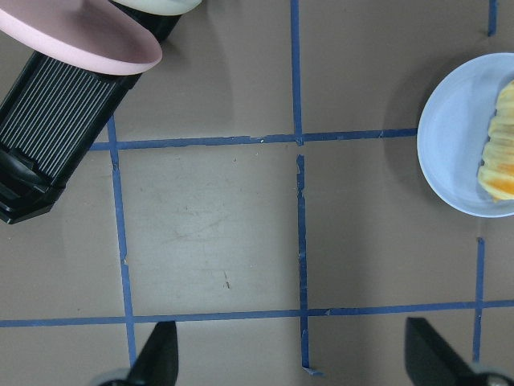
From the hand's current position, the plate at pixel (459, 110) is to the right.
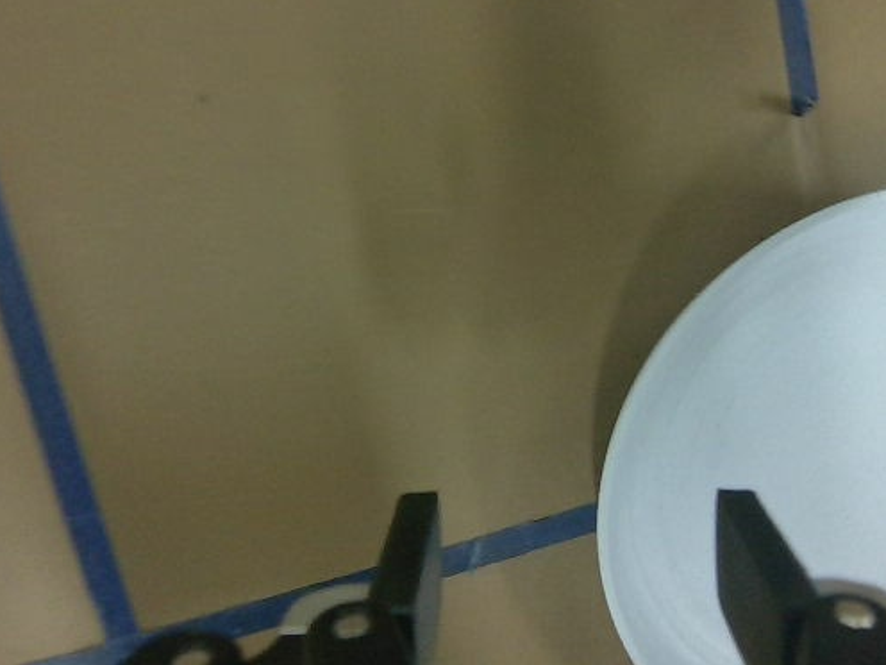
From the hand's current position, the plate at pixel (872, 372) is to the right.
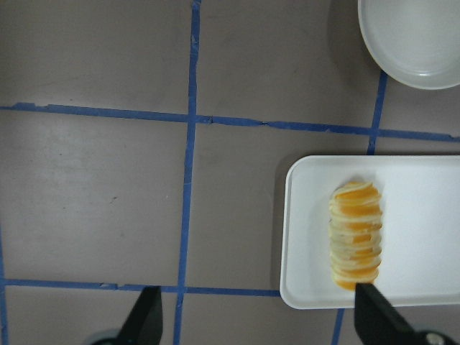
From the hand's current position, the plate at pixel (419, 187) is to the right.
